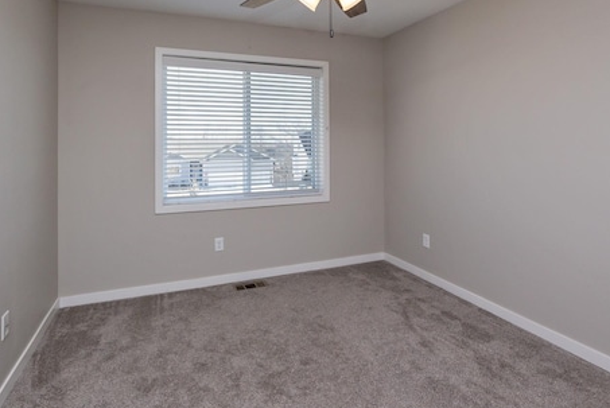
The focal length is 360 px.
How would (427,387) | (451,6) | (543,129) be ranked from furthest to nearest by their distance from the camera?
1. (451,6)
2. (543,129)
3. (427,387)

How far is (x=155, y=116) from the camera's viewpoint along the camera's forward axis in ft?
10.2

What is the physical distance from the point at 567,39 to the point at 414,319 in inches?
84.0

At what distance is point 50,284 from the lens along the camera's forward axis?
275cm

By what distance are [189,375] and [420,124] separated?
9.33 ft

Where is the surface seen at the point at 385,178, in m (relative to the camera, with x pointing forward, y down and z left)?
(4.07, -0.30, -0.89)

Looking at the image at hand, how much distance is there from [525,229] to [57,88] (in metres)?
3.71

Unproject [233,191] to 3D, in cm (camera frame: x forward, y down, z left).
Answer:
(353, -13, 70)

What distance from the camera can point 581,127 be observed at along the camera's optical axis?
2.23 m

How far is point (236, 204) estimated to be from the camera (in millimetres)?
3478

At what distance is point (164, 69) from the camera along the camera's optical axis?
312 centimetres

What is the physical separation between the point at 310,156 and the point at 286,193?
0.47 meters

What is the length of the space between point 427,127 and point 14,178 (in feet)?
10.5

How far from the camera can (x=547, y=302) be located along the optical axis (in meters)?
2.55

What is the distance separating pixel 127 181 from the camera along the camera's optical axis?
3.09 metres

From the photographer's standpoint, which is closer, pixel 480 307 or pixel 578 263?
pixel 578 263

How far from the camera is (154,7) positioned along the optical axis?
9.50 feet

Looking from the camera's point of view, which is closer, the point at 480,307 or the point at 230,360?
the point at 230,360

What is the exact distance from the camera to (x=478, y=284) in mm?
3054

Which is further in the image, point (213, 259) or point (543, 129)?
point (213, 259)

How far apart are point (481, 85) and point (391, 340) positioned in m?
2.04

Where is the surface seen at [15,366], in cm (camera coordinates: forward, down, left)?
(204, 89, 160)

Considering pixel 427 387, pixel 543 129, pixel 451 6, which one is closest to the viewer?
pixel 427 387
